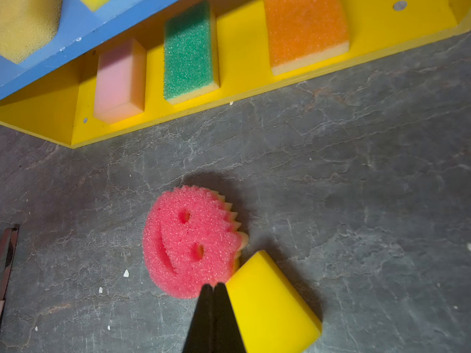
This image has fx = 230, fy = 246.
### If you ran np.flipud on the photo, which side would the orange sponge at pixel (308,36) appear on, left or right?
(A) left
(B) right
(B)

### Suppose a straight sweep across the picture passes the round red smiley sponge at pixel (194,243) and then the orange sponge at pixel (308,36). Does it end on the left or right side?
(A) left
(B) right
(B)

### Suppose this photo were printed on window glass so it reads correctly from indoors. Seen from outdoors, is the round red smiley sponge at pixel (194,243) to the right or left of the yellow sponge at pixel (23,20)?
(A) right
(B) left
(B)

